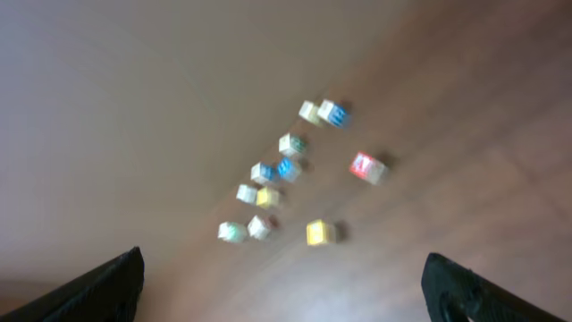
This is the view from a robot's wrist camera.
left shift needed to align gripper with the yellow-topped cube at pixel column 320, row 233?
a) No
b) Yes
a) No
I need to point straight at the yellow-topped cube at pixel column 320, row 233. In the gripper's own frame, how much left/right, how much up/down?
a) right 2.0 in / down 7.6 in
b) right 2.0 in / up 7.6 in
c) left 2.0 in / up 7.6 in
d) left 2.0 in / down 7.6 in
a) right 2.0 in / down 7.6 in
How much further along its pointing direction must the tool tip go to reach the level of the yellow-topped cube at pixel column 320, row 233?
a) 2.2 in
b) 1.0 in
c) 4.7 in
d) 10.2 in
d) 10.2 in
